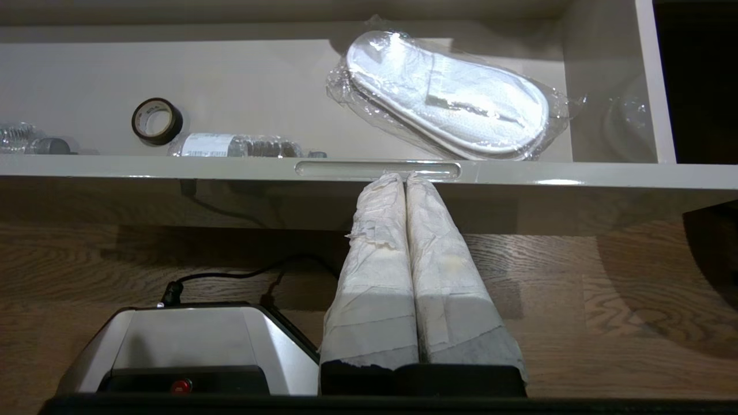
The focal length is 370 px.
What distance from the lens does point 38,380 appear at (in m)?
0.820

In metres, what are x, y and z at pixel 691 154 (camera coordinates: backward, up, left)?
(-0.858, 0.126, -0.736)

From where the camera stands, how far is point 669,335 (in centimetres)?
80.4

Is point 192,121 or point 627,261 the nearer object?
point 192,121

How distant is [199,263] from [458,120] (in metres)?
0.695

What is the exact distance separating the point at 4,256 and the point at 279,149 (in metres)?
0.910

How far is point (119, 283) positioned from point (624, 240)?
115.5 centimetres

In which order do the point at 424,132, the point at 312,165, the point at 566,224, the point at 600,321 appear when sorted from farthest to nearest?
the point at 600,321 > the point at 424,132 > the point at 566,224 > the point at 312,165

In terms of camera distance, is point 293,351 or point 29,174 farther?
point 293,351

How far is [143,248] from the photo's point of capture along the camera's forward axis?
0.879m

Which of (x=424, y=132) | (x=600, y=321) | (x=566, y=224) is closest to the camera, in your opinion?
(x=566, y=224)

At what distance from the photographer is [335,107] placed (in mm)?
507

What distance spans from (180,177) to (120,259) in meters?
0.777

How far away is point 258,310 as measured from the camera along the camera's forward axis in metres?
0.587

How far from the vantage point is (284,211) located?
35.2 centimetres

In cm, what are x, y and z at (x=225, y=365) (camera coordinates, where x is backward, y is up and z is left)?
(-57.1, -24.2, 22.8)

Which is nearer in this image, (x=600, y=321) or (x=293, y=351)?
(x=293, y=351)

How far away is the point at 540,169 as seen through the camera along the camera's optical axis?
0.850ft

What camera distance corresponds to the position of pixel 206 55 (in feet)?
1.765

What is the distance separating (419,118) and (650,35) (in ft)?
0.781

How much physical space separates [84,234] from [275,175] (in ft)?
2.939

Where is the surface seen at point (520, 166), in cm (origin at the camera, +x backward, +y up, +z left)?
(-26.1, 2.9, -10.3)

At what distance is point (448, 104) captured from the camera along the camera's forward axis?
1.484 ft
